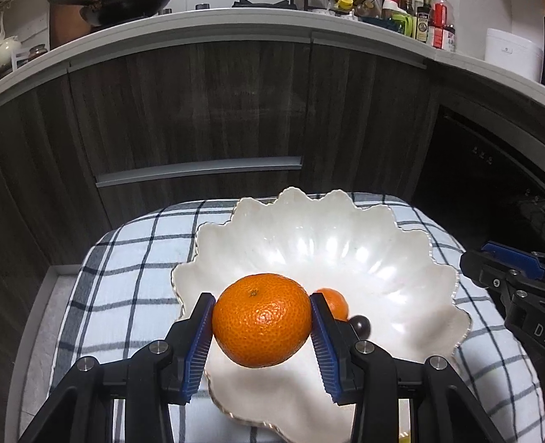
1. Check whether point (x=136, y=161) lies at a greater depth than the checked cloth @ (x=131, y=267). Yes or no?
Yes.
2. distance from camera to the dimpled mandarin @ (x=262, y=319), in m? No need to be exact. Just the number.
0.09
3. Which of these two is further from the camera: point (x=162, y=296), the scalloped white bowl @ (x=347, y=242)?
scalloped white bowl @ (x=347, y=242)
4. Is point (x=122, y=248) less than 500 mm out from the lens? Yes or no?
Yes.
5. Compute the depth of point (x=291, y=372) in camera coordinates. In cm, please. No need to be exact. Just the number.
20
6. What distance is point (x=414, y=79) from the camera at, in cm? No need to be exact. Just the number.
56
